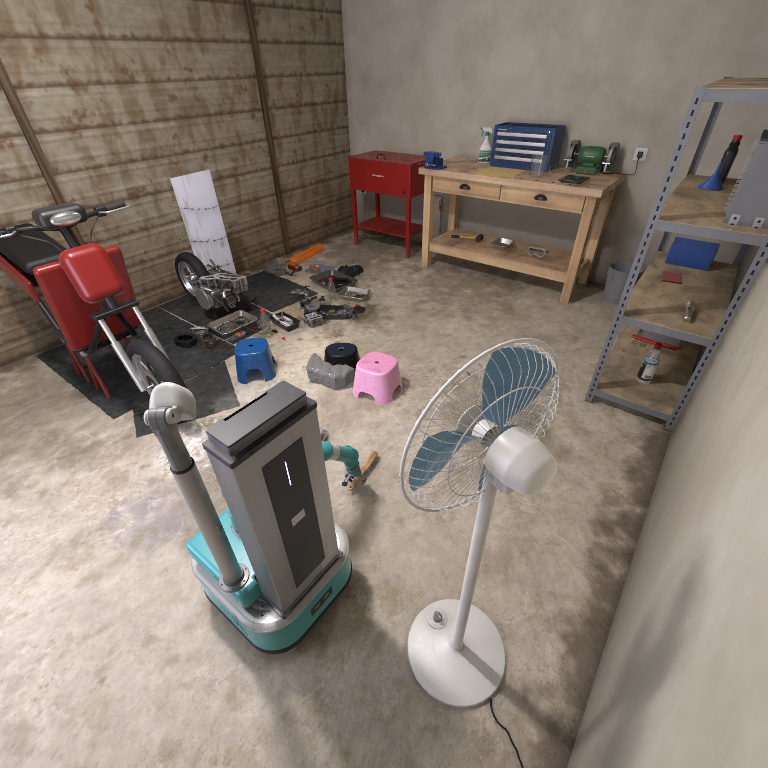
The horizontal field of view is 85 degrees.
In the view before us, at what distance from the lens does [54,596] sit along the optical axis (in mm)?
1590

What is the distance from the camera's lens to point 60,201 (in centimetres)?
274.9

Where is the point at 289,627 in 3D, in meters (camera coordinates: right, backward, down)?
(-0.294, -1.299, 0.757)

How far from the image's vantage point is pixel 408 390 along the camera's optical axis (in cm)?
255.3

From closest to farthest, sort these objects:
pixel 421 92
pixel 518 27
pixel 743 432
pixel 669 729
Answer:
1. pixel 669 729
2. pixel 743 432
3. pixel 518 27
4. pixel 421 92

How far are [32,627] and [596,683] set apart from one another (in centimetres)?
193.3

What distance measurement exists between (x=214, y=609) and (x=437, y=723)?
85.7cm

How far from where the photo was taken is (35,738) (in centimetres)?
125.2

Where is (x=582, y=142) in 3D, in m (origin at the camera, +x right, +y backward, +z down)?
(1.565, -3.293, -1.904)

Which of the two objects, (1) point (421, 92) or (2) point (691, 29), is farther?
(1) point (421, 92)

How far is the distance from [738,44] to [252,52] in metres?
3.42

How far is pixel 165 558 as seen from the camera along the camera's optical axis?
1.71 metres

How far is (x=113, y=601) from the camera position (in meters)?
1.57

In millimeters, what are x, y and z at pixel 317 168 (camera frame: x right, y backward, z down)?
(-696, -4369, -2255)

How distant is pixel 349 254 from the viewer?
4.41m

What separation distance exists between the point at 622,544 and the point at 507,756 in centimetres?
91.0

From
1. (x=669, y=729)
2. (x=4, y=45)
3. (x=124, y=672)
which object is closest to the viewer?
(x=669, y=729)

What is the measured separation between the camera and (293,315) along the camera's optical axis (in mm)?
3350

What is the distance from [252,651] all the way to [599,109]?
3995 mm

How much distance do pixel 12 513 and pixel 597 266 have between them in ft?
14.11

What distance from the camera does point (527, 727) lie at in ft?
4.10

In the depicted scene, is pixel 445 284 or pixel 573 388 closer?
pixel 573 388
